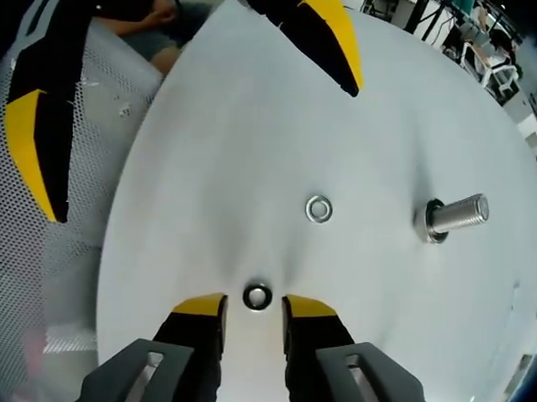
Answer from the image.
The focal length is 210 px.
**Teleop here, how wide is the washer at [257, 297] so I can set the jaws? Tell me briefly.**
About 0.7 inches.

